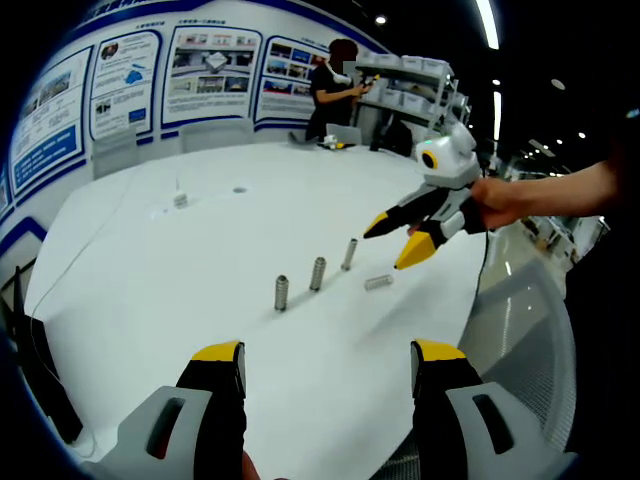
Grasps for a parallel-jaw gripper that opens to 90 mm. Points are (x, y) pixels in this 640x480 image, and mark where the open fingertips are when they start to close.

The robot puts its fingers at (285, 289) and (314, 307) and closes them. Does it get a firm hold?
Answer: No

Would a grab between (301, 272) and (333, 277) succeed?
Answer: Yes

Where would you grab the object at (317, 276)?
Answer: [[299, 274], [335, 277]]

